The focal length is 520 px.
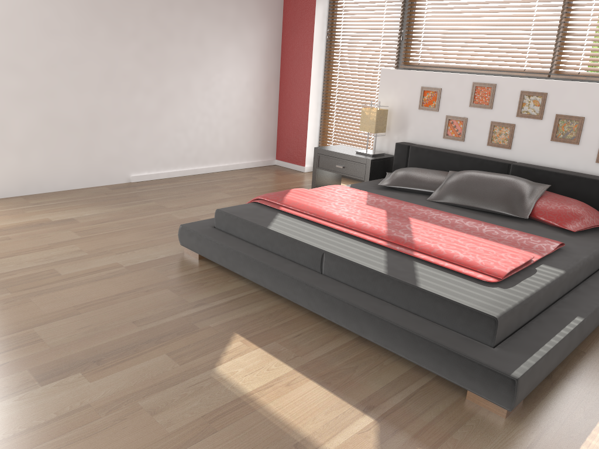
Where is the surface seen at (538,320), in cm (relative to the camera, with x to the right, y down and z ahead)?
(106, 42, 230)

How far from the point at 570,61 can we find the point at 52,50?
412 centimetres

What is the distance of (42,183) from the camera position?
14.5 ft

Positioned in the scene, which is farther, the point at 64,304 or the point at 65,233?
the point at 65,233

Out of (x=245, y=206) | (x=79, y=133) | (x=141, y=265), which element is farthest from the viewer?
(x=79, y=133)

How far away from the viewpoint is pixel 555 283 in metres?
2.45

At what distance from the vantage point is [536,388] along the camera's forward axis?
213cm

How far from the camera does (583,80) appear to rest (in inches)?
157

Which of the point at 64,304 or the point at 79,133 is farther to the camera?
the point at 79,133

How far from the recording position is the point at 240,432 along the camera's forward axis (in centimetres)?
177

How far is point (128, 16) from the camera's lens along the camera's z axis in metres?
4.59

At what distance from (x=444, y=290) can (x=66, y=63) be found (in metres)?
3.69

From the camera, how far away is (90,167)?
4696 mm

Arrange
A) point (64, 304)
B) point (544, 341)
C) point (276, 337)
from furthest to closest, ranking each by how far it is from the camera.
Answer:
1. point (64, 304)
2. point (276, 337)
3. point (544, 341)

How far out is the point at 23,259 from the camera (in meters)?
3.07

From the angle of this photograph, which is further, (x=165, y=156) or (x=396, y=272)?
(x=165, y=156)

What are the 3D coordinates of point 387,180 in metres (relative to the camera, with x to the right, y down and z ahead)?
(0.69, -0.34, 4.05)

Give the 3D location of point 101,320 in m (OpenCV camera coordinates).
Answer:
(-0.93, 0.45, 2.44)

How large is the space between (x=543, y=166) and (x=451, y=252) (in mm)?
1922

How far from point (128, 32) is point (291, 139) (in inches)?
84.5

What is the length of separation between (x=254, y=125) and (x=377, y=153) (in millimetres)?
1721

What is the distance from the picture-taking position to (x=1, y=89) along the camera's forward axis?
13.2ft

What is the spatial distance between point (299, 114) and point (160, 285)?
3.53 meters
